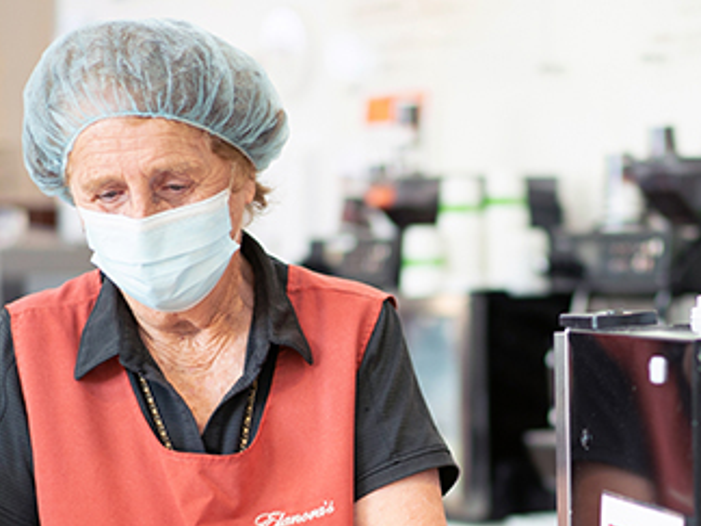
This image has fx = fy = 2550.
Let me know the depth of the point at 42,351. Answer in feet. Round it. Depth: 7 ft.
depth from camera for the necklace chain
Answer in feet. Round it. Approximately 7 ft.
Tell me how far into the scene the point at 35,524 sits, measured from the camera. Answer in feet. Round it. It's roughly 7 ft from the lens.
